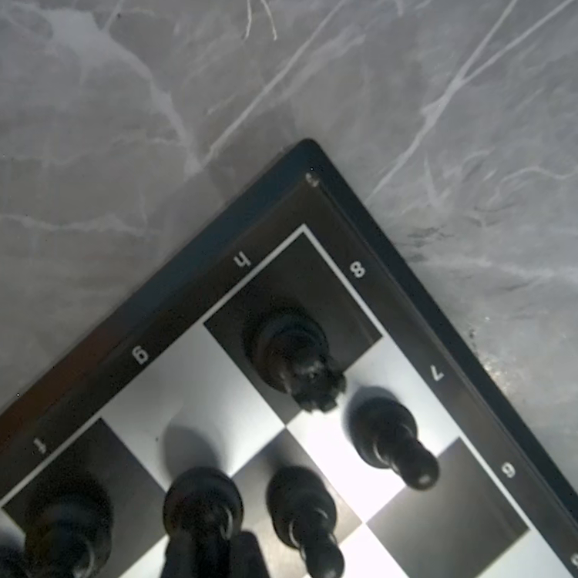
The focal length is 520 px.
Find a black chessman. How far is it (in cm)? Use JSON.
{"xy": [287, 347], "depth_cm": 12.0}
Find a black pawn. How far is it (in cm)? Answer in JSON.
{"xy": [384, 428], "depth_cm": 12.2}
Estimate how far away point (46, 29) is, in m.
0.132
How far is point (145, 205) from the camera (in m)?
0.137
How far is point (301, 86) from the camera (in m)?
0.137
